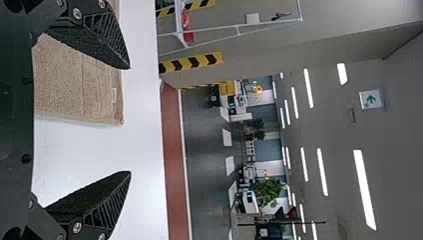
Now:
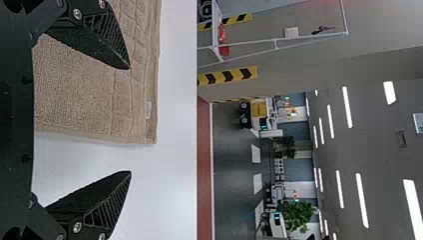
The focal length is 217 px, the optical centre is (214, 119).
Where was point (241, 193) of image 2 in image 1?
[214, 175]
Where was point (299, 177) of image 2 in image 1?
[269, 157]
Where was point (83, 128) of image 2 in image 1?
[60, 110]
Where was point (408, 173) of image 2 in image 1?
[357, 144]
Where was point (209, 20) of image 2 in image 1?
[172, 5]
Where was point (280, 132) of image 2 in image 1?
[250, 115]
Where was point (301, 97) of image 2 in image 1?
[268, 81]
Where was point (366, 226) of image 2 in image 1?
[326, 194]
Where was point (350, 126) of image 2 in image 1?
[311, 106]
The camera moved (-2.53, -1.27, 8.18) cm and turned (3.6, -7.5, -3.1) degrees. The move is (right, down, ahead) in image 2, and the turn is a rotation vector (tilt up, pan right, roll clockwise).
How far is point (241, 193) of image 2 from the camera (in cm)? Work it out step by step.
Same point in image 1: (214, 175)
Lens distortion: small
With the camera's turn undone = (214, 175) rotated by (-3.6, 7.5, 3.1) degrees = (239, 191)
Disparity in x = 239 - 241 = -2 px, too small to triangulate
Estimated depth ~ 480.2 cm
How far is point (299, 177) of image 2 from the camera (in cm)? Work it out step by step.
Same point in image 1: (269, 157)
Lens distortion: small
With the camera's turn undone = (269, 157) rotated by (-3.6, 7.5, 3.1) degrees = (299, 177)
Disparity in x = 299 - 299 = 0 px, too small to triangulate
Estimated depth ~ 1412.6 cm
